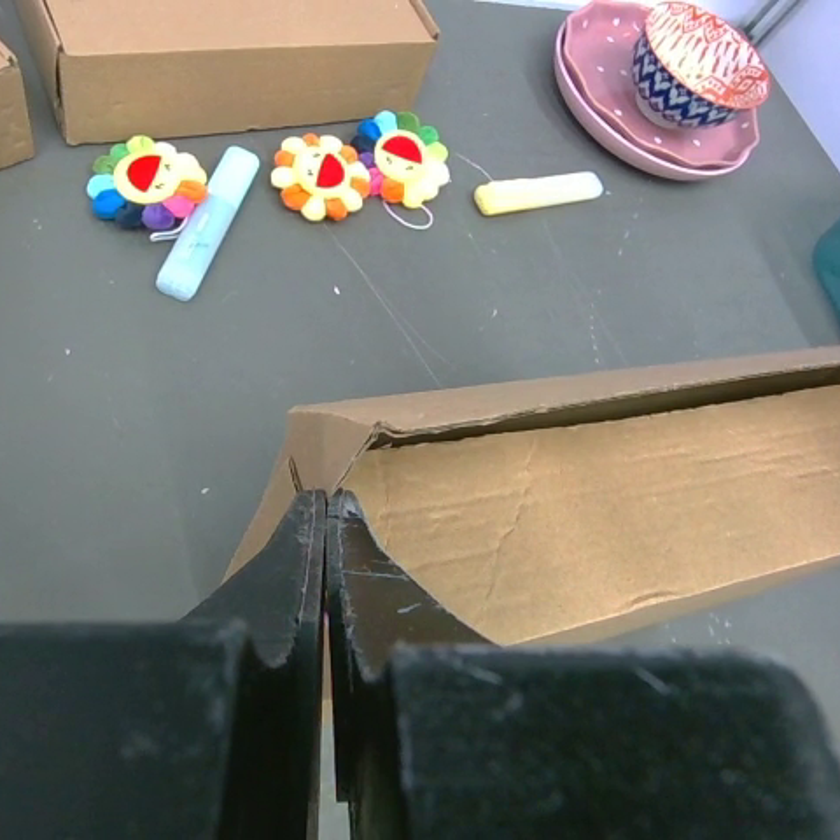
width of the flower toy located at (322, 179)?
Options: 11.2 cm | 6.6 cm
6.6 cm
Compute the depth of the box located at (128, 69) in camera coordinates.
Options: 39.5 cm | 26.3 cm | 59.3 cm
39.5 cm
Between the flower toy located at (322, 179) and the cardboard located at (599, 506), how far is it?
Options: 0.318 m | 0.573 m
0.318 m
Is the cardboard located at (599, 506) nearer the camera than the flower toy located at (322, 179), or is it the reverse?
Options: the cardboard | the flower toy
the cardboard
